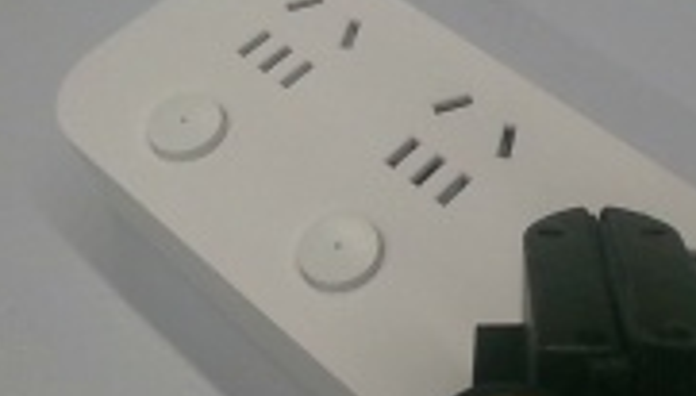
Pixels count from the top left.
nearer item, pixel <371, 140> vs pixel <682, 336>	pixel <682, 336>
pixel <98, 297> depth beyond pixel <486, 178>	3.8 cm
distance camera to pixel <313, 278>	14.4 cm
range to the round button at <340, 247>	14.6 cm
